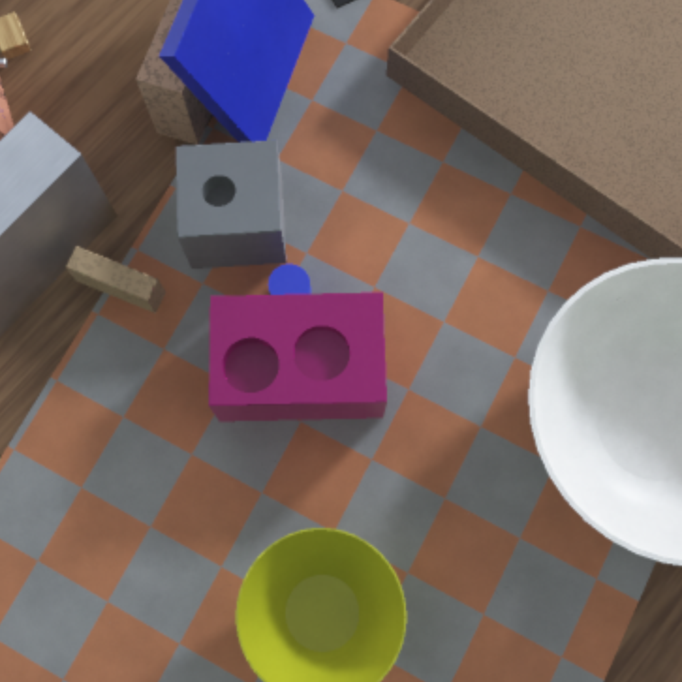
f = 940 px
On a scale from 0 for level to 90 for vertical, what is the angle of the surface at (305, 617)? 0°
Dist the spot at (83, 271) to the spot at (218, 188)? 0.099 m
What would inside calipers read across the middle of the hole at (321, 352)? 0.033 m
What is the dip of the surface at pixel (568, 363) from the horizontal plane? 47°
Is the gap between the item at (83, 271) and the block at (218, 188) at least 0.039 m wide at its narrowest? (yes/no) no
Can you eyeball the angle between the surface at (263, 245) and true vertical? 0°
